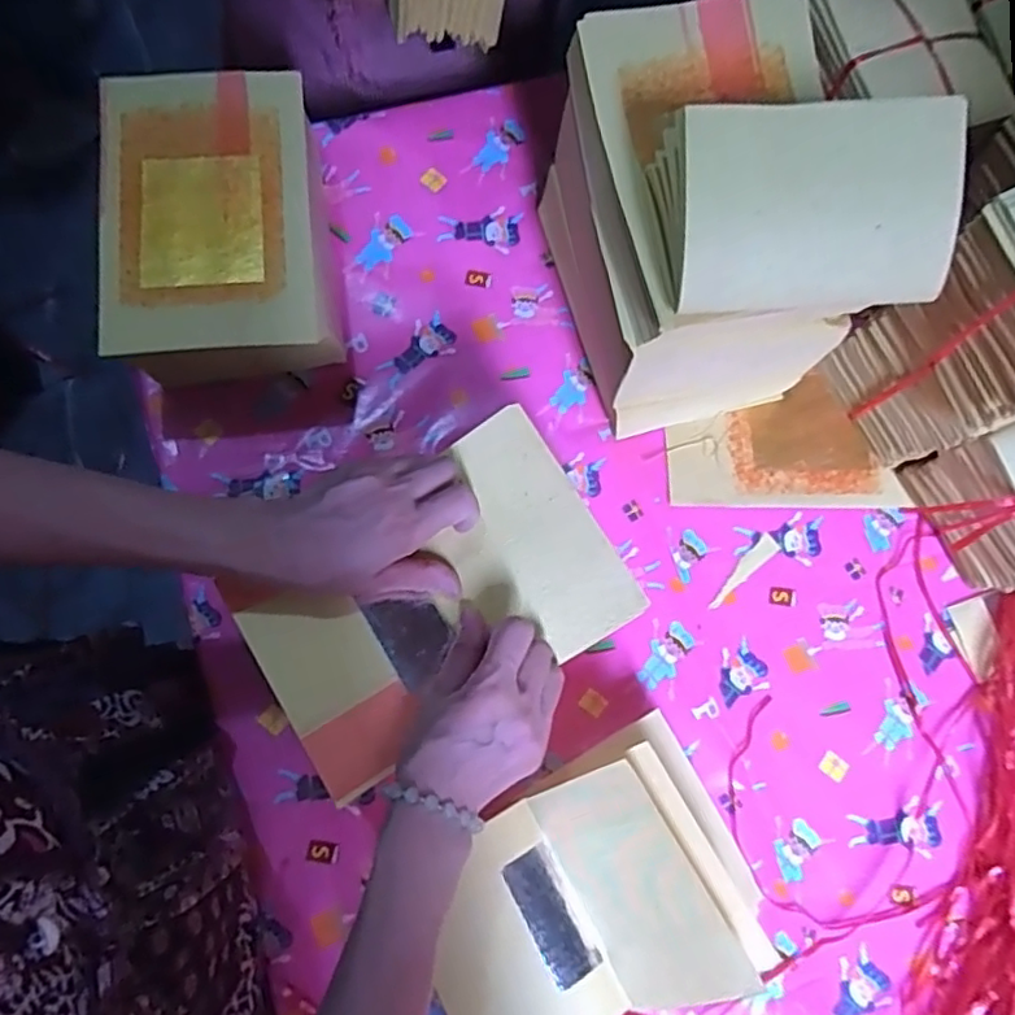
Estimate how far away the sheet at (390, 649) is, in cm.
45.8
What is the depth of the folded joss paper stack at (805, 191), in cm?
42.1
